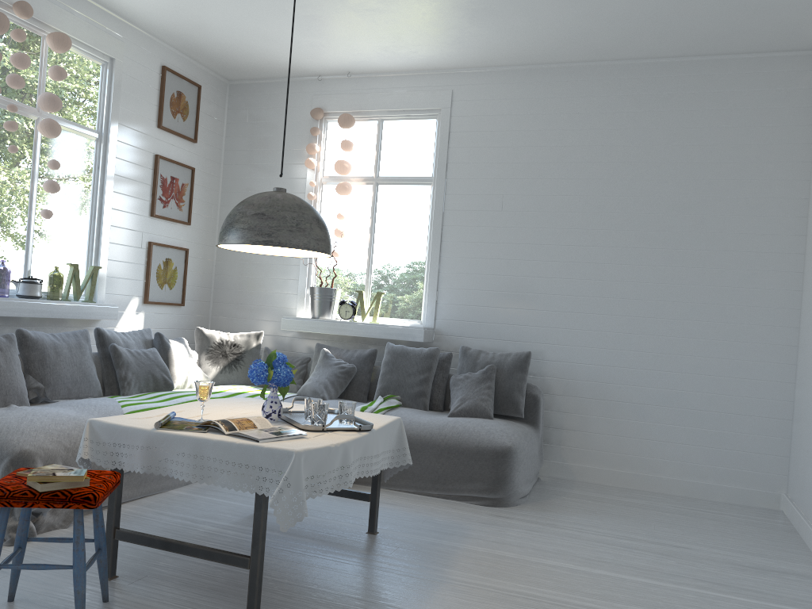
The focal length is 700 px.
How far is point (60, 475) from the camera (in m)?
2.657
